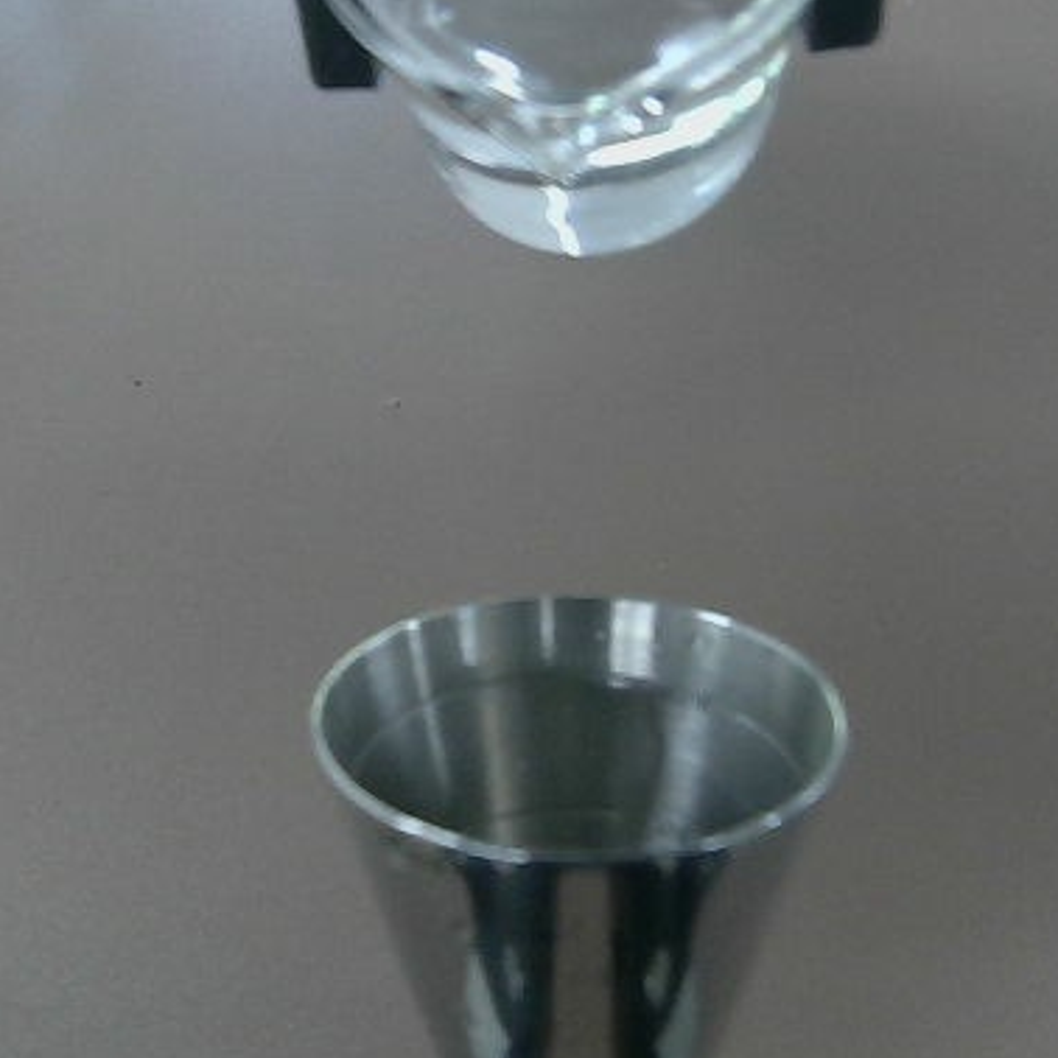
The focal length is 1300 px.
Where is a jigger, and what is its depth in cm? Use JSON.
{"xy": [575, 818], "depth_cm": 14.2}
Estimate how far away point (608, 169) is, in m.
0.14
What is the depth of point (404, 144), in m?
0.57
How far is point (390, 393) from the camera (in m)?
0.45
